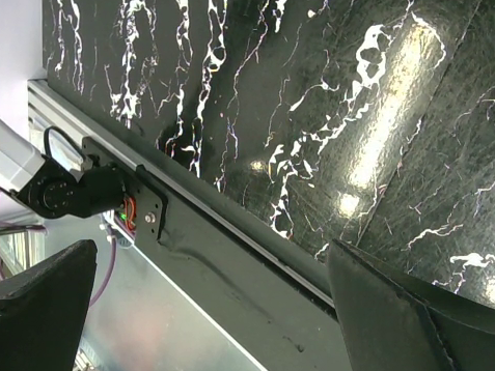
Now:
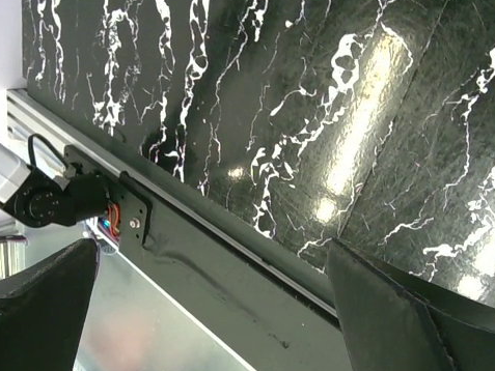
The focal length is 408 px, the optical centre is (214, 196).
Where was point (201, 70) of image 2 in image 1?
[219, 63]
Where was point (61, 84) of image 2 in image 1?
[80, 75]
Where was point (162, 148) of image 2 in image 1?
[178, 142]
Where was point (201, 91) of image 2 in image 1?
[219, 84]
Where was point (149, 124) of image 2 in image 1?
[166, 118]
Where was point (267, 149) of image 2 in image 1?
[285, 146]
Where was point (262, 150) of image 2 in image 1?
[280, 147]
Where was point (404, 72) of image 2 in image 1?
[435, 66]
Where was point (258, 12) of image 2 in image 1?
[279, 2]
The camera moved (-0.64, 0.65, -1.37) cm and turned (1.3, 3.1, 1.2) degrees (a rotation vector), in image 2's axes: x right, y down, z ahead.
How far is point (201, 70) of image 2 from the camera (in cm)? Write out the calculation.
Match in image 1: (219, 63)
Lens distortion: small
Corrected for the turn = (219, 63) rotated by (-1.3, -3.1, -1.2) degrees = (194, 73)
Parallax in x = 194 - 201 = -7 px, too small to triangulate
Estimated depth ≈ 41.7 cm
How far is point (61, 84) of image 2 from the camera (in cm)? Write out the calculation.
Match in image 1: (80, 75)
Lens distortion: small
Corrected for the turn = (80, 75) rotated by (-1.3, -3.1, -1.2) degrees = (54, 86)
Parallax in x = 54 - 61 = -7 px, too small to triangulate
Estimated depth ≈ 60.1 cm
